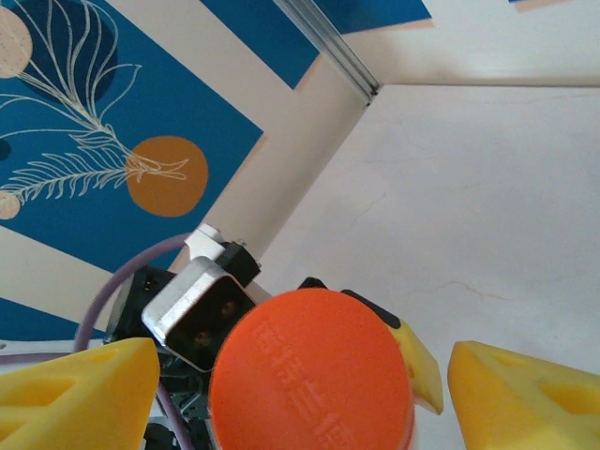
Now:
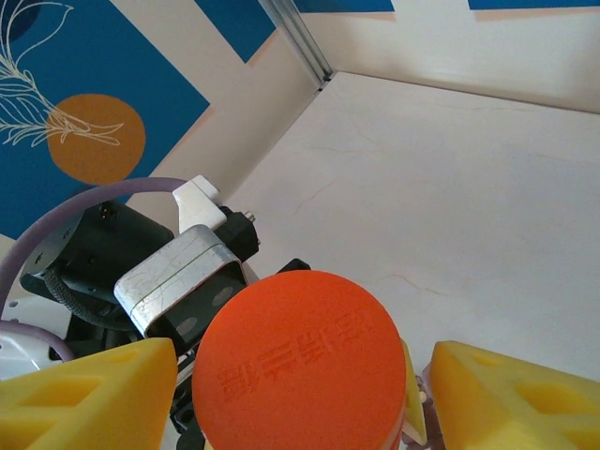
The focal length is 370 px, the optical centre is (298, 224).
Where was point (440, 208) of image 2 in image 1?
[498, 209]
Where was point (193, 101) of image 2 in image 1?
[248, 132]
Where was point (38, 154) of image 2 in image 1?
[120, 194]
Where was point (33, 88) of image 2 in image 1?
[113, 138]
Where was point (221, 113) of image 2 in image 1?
[274, 140]
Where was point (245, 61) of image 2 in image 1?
[292, 88]
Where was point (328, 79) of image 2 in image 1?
[375, 93]
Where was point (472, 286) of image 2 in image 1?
[539, 289]
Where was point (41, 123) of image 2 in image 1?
[121, 167]
